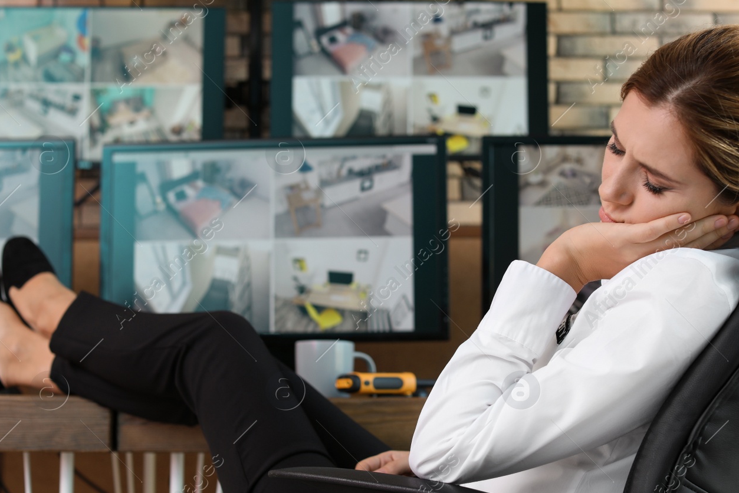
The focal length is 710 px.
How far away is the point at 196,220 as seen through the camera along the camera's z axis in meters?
1.71

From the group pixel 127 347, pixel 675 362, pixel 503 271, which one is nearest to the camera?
pixel 675 362

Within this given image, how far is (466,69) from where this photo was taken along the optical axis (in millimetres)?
1884

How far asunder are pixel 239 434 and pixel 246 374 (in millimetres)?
92

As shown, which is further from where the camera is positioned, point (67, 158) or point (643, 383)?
point (67, 158)

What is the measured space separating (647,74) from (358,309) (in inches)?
37.4

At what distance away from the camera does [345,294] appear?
65.2 inches

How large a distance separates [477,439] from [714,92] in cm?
45

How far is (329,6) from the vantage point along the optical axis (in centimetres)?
193

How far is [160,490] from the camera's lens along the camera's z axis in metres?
1.82

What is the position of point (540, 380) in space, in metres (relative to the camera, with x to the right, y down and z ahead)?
(0.17, 0.14, 0.71)

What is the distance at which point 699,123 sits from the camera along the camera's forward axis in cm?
76

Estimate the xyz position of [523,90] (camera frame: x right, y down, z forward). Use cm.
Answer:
(41, -41, 188)

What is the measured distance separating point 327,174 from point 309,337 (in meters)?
0.38

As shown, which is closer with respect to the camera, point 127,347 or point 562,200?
point 127,347

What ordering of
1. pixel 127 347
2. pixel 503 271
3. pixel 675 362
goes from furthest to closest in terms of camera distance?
pixel 503 271 → pixel 127 347 → pixel 675 362

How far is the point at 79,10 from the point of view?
1.97 metres

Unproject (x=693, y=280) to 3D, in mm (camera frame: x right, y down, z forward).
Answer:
(325, 35, 698)

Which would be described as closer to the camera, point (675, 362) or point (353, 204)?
point (675, 362)

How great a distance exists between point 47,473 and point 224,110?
104cm

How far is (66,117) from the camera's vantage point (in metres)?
1.93

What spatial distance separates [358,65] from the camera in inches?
74.9

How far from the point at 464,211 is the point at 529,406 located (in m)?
1.25
